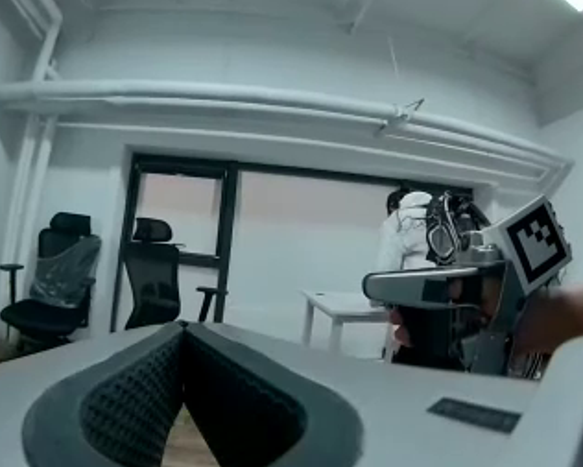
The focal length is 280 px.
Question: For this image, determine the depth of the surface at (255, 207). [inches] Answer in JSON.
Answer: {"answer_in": 101.7}

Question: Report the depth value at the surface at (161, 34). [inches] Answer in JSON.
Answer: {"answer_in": 74.2}

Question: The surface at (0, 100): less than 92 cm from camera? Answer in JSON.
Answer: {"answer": false}

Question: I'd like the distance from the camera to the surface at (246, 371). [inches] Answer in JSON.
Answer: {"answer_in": 3.3}

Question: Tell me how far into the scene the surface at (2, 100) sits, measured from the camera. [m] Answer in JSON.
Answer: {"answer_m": 1.197}

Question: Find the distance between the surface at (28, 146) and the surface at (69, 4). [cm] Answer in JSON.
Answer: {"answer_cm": 162.7}

